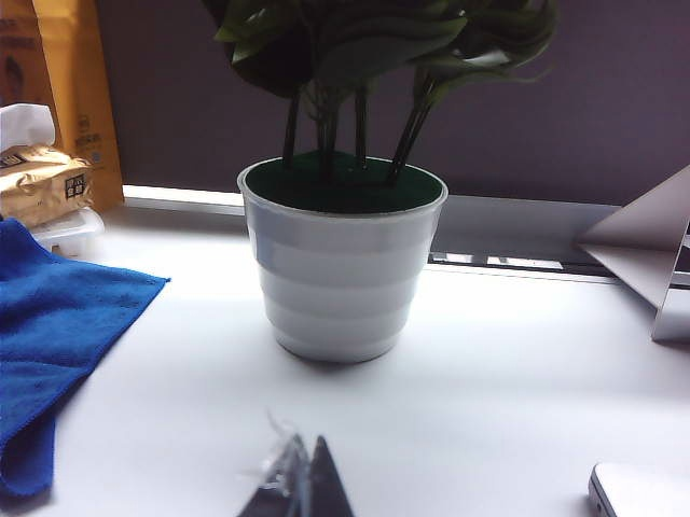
Of the two, the surface at (373, 348) and the surface at (417, 442), the farther is the surface at (373, 348).
Looking at the surface at (170, 475) and the surface at (603, 191), the camera sits closer to the surface at (170, 475).
From the camera's viewpoint, the farther of the surface at (358, 457) and the surface at (520, 394) is the surface at (520, 394).
The surface at (72, 435) lies at roughly 30.5 cm from the camera.
From the surface at (358, 457) to the surface at (520, 394) it is 13.7 cm.
